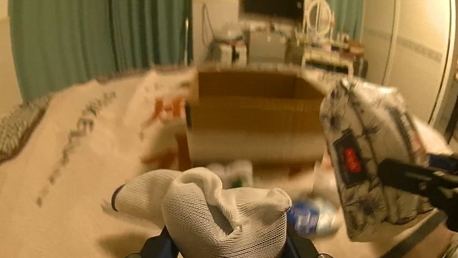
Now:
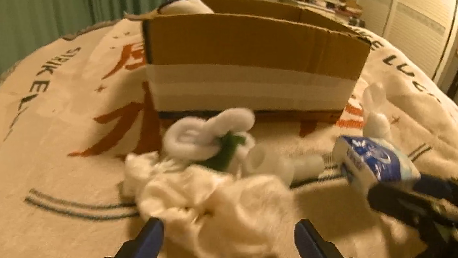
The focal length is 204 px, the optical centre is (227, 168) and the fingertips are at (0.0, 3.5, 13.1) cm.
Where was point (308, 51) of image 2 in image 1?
[289, 124]
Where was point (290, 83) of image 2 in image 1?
[279, 143]
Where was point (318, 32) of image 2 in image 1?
[296, 112]
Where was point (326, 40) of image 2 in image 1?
[302, 116]
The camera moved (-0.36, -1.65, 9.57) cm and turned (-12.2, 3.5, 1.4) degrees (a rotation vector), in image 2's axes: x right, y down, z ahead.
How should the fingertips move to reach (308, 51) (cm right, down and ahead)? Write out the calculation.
In image 1: (289, 124)
Lens distortion: too large to triangulate
Depth by eye ≈ 14.3 cm
Right of the camera ≈ 6.9 cm
Down from the camera ≈ -9.9 cm
From the fingertips = (right, down, depth) − fingertips = (6.9, -9.9, 14.3) − (0.0, 3.5, 13.1) = (6.9, -13.4, 1.2) cm
Would the fingertips close on that exact spot? no
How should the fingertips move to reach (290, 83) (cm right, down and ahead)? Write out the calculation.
In image 1: (279, 143)
Lens distortion: too large to triangulate
Depth by eye ≈ 16.8 cm
Right of the camera ≈ 5.8 cm
Down from the camera ≈ -7.7 cm
From the fingertips = (right, down, depth) − fingertips = (5.8, -7.7, 16.8) − (0.0, 3.5, 13.1) = (5.8, -11.2, 3.7) cm
Would the fingertips close on that exact spot? no
